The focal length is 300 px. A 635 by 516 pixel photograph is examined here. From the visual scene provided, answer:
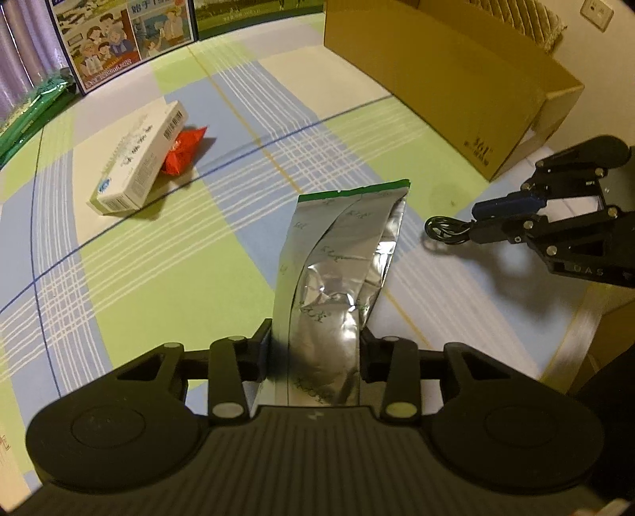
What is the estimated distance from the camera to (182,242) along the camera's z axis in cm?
23.5

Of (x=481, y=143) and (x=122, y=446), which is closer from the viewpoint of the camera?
(x=122, y=446)

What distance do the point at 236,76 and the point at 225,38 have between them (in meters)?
0.15

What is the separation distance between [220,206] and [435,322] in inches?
8.18

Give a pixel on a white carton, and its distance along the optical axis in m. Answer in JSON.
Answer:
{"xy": [139, 159], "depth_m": 0.216}

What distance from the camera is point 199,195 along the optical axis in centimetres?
25.7

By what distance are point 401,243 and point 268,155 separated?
0.505 feet

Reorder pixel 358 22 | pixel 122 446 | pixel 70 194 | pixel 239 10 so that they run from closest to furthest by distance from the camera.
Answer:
1. pixel 122 446
2. pixel 70 194
3. pixel 358 22
4. pixel 239 10

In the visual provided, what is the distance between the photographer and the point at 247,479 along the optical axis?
0.131 feet

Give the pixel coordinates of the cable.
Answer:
(447,230)

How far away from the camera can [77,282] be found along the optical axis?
20.7cm

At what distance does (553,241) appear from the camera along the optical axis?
0.12 m

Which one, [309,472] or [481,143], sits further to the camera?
[481,143]

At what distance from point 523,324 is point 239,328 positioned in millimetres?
246

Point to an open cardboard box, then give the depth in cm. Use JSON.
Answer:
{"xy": [449, 76], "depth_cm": 25.2}

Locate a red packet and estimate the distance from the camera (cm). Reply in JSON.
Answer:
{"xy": [185, 151], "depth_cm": 25.3}

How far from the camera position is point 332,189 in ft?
0.89

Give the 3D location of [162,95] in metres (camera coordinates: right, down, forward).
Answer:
(-0.209, -0.215, 0.322)

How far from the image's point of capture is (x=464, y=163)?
0.30 metres

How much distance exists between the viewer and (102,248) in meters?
0.23

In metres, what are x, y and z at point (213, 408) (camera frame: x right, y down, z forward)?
(-0.025, 0.036, 0.060)
